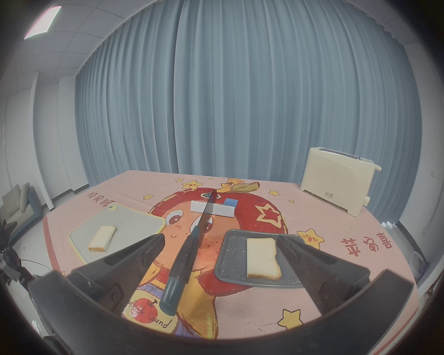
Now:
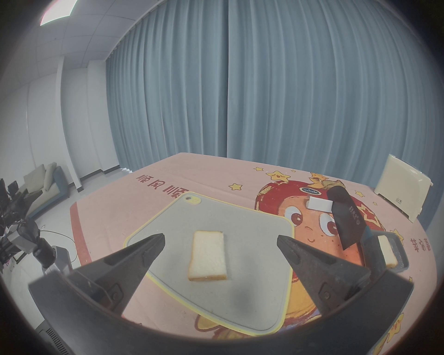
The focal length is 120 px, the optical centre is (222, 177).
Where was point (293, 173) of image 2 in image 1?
[208, 181]
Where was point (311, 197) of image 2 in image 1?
[191, 201]
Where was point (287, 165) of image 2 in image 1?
[233, 172]
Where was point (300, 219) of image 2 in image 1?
[177, 219]
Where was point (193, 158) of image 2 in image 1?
[133, 175]
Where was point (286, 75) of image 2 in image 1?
[223, 89]
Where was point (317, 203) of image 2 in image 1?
[197, 206]
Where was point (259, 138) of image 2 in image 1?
[205, 150]
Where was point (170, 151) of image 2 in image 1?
[131, 167]
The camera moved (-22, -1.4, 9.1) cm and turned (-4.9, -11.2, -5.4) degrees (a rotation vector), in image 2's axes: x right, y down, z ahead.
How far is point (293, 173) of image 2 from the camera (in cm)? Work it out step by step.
Same point in image 1: (208, 181)
Lens distortion: too large to triangulate
Depth: about 40.3 cm
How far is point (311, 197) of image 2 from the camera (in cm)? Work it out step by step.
Same point in image 1: (191, 201)
Lens distortion: too large to triangulate
Depth: about 22.8 cm
